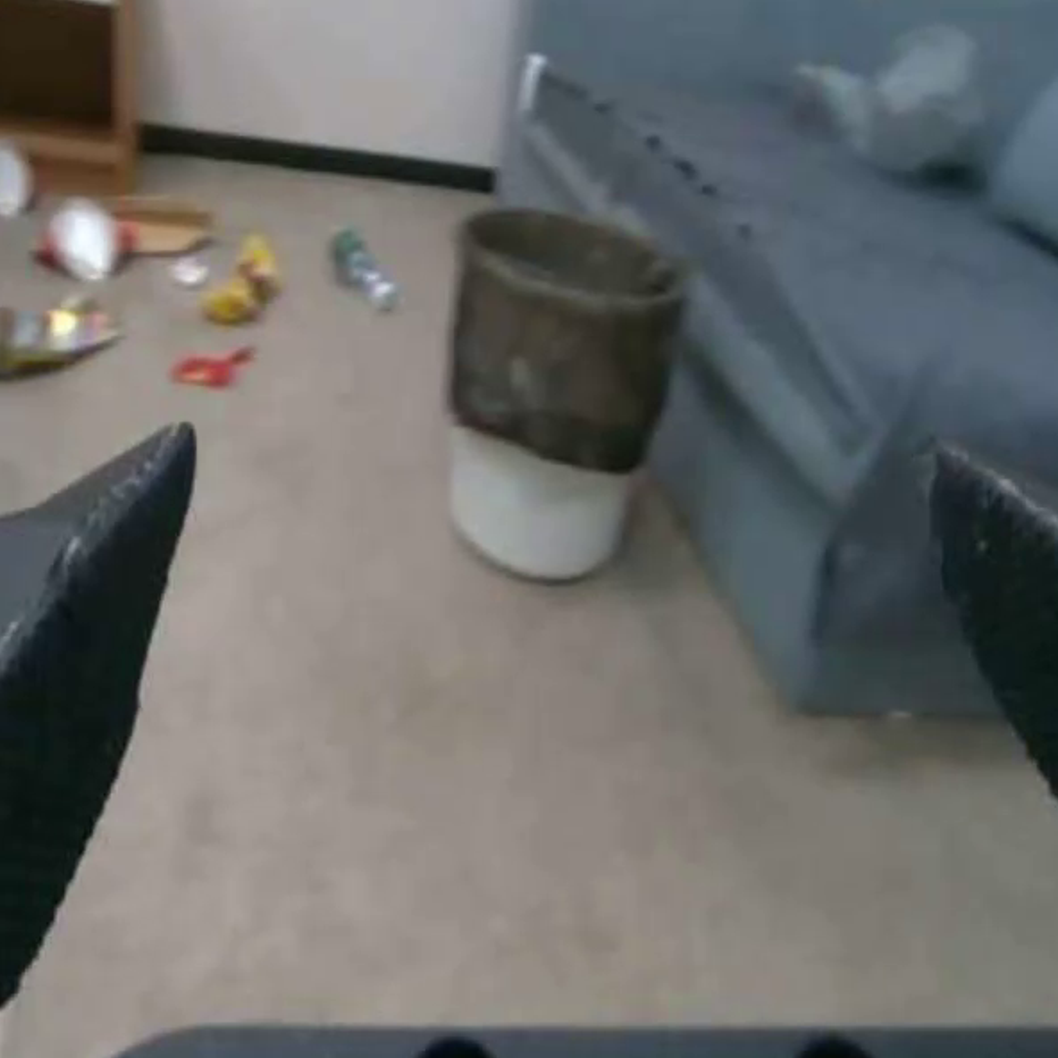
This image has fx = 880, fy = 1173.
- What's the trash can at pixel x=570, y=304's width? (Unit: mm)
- I'd estimate 219 mm.
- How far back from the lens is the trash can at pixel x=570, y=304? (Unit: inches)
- It's about 32.9 in away.
